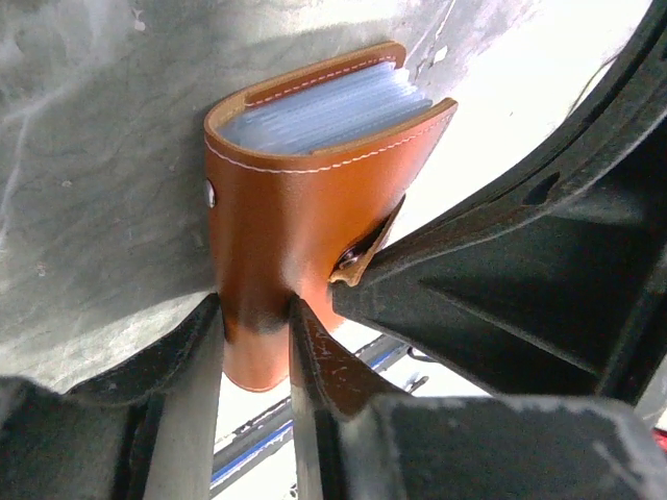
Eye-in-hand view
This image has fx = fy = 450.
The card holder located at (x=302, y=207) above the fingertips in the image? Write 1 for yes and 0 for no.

1

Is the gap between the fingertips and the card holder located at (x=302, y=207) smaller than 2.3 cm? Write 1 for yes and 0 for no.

0

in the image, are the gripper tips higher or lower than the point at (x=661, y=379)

higher

